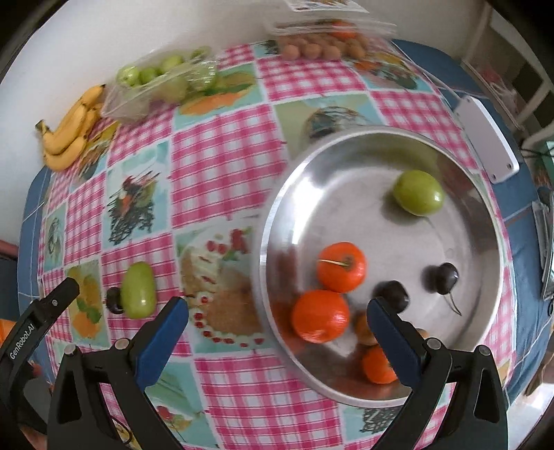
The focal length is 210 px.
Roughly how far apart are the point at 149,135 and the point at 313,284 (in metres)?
0.273

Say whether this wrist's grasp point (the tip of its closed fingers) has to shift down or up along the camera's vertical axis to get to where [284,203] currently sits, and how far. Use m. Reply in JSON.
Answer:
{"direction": "up", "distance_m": 0.063}

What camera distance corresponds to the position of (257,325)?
0.168m

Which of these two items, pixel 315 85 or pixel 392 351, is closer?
pixel 392 351

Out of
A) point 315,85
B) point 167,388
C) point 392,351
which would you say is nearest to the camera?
point 392,351

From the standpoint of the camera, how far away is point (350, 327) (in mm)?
156

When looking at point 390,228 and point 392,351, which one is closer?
point 392,351

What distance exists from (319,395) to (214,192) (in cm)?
21.3

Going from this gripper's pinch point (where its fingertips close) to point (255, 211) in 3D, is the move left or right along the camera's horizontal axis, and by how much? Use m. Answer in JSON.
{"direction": "left", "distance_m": 0.020}

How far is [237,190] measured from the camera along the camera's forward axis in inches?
7.62

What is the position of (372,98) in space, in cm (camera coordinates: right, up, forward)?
(11.5, 16.8, 19.6)

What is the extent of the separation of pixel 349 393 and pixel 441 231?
16.7 centimetres

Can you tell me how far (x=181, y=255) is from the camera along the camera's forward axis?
188 mm

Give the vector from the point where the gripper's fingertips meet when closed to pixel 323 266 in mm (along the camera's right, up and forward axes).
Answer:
(32, 17, 16)

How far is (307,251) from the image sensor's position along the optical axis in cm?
17.3

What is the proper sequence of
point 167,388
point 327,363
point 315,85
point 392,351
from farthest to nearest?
point 315,85 → point 167,388 → point 327,363 → point 392,351

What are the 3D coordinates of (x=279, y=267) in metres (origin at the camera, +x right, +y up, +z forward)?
(0.002, -0.022, 0.158)

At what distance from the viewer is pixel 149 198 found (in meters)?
0.207

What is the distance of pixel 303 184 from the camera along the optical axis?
163 millimetres

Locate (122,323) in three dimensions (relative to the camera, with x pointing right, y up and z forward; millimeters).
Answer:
(-176, -98, 183)

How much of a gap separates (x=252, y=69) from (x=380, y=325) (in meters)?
0.332

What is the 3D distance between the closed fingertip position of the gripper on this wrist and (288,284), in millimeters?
33

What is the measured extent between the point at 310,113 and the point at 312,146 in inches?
2.99

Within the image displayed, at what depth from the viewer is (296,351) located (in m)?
0.134

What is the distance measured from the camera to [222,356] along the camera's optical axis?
165 millimetres

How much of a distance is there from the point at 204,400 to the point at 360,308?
173mm
